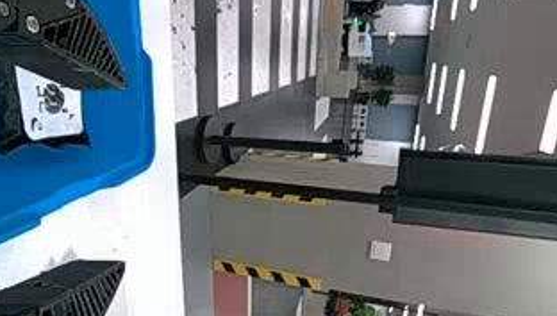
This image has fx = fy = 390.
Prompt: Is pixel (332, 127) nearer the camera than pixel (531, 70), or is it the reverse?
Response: pixel (531, 70)

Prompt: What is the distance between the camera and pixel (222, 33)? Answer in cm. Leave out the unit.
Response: 264

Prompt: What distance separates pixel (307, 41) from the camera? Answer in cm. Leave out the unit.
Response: 560

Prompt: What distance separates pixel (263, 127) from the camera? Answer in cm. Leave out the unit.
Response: 386

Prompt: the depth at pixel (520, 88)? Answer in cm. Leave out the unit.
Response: 490

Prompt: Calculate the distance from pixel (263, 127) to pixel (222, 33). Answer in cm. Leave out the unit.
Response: 135

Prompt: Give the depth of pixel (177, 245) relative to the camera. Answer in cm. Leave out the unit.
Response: 65

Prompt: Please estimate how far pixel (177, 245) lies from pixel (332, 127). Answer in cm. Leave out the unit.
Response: 940

